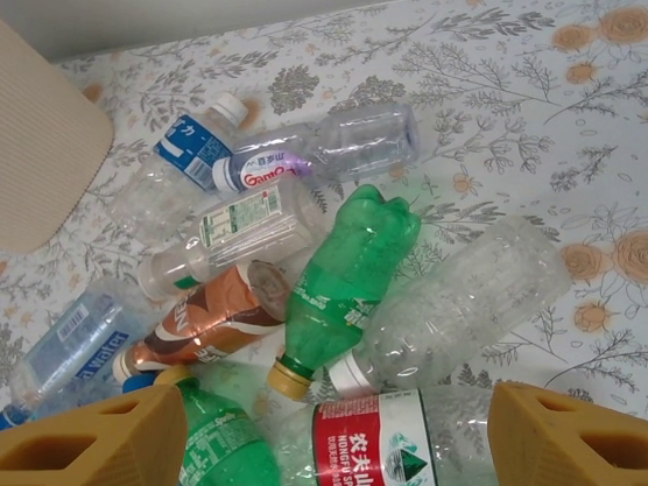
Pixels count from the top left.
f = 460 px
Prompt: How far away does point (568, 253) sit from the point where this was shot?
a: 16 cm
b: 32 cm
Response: b

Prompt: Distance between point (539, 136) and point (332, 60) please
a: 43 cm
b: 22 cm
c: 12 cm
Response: b

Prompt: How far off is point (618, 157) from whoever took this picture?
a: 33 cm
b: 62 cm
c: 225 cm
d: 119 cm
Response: a

